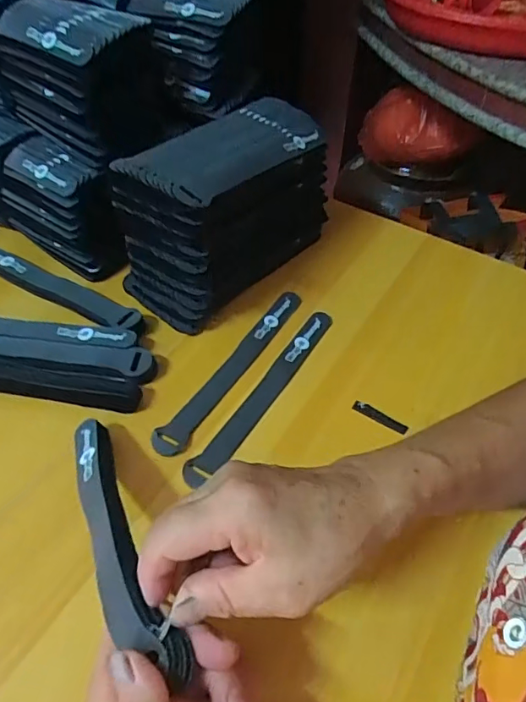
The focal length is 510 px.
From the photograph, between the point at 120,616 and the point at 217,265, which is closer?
the point at 120,616

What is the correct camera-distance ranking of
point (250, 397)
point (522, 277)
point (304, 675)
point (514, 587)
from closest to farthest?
point (514, 587) < point (304, 675) < point (250, 397) < point (522, 277)

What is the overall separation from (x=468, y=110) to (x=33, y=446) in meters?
0.693

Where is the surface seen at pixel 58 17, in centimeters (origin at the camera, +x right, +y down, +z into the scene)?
(-15.8, -25.8, 39.6)

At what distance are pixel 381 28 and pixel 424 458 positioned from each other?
0.740 meters

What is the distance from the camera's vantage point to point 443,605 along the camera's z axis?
0.315 m

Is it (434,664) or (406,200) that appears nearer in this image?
(434,664)

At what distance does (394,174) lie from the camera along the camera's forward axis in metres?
0.998

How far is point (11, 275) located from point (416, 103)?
30.74 inches

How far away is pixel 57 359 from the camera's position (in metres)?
0.408

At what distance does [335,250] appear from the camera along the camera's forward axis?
1.791ft

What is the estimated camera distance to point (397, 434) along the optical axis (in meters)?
0.394

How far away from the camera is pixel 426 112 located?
0.931 metres

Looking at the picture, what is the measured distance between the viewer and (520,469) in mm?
291

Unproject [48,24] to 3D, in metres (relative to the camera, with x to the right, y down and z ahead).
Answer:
(-0.167, -0.253, 0.397)

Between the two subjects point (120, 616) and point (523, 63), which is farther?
point (523, 63)

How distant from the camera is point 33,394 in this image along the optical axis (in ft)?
1.300

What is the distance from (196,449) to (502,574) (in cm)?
21.6

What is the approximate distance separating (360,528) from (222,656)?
8.4 cm

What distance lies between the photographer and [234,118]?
1.508ft

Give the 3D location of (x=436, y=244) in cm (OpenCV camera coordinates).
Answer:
(19.1, -11.7, 56.1)

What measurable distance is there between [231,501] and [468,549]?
190 millimetres

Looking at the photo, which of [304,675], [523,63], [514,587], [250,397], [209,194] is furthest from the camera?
[523,63]
